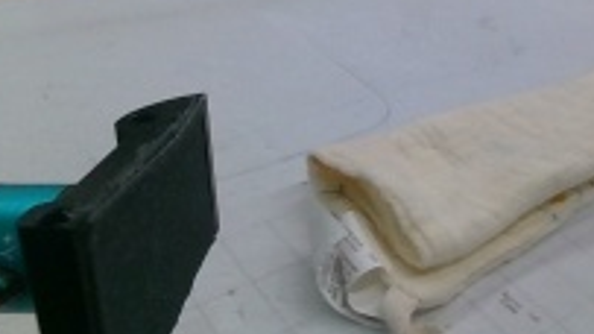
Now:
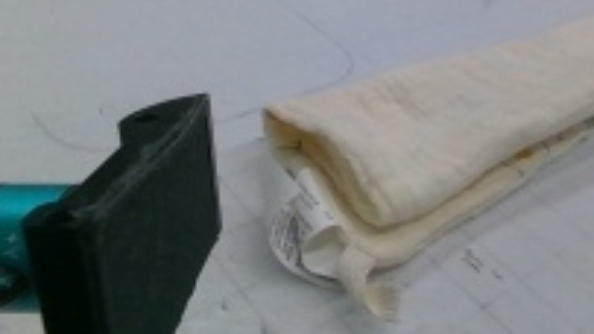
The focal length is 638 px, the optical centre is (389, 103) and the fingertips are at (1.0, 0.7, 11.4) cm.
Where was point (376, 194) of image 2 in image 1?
[418, 237]
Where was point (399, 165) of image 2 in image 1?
[438, 209]
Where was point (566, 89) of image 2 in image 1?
out of view
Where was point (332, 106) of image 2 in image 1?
[373, 152]
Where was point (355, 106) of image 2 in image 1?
[395, 152]
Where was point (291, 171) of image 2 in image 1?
[336, 214]
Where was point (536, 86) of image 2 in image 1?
[568, 132]
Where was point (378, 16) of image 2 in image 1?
[413, 62]
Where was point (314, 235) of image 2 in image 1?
[359, 276]
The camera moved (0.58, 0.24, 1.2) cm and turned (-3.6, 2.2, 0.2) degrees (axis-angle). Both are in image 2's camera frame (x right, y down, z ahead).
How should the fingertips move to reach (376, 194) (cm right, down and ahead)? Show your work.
Match in image 1: (418, 237)
Lens distortion: small
With the camera's turn undone = (418, 237) rotated by (3.6, -2.2, -0.2) degrees = (394, 195)
Disparity in x = 394 − 376 = 18 px
Pixels from centre = 394 − 389 = 5 px
Depth = (focal length × move right − pixels from centre × move ahead) ÷ disparity = (638 × 0.58 − 5 × 1.2) ÷ 18 = (370.04 − 6) ÷ 18 = 364.04 ÷ 18 = 20.2 cm
Right of the camera = (x − centre x) × depth ÷ focal length = (376 − 389) × 20.2 ÷ 638 = -0.4 cm
Down from the camera = (y − centre y) × depth ÷ focal length = (194 − 103) × 20.2 ÷ 638 = 2.9 cm
From the fingertips = (right, down, depth) − fingertips = (-0.4, 2.9, 20.2) − (1.0, 0.7, 11.4) = (-1.4, 2.2, 8.8) cm
Between the fingers? no
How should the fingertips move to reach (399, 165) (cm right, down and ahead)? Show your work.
Match in image 1: (438, 209)
Lens distortion: small, but the point shifts too little to triangulate reliably
Estimated depth ≈ 22.1 cm
Right of the camera = (x − centre x) × depth ÷ focal length = (399 − 389) × 22.1 ÷ 638 = 0.3 cm
Down from the camera = (y − centre y) × depth ÷ focal length = (165 − 103) × 22.1 ÷ 638 = 2.1 cm
From the fingertips = (right, down, depth) − fingertips = (0.3, 2.1, 22.1) − (1.0, 0.7, 11.4) = (-0.7, 1.4, 10.7) cm
Between the fingers? no
